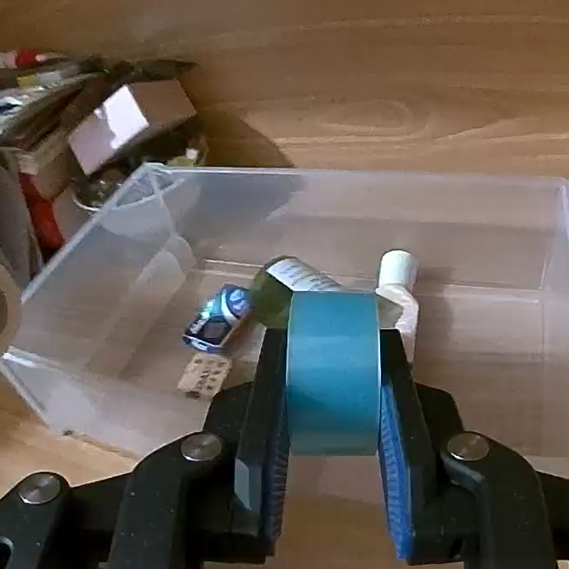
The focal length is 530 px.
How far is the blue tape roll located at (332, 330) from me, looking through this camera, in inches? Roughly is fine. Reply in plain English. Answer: In camera coordinates, the blue tape roll located at (332, 330) has a depth of 4 in.
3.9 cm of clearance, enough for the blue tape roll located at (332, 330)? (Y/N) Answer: Y
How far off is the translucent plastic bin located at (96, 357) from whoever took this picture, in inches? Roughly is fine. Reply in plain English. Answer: The estimated depth of the translucent plastic bin located at (96, 357) from the camera is 11 in.
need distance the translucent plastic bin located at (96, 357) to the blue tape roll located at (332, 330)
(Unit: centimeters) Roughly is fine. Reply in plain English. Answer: The estimated distance from the blue tape roll located at (332, 330) to the translucent plastic bin located at (96, 357) is 22 cm.
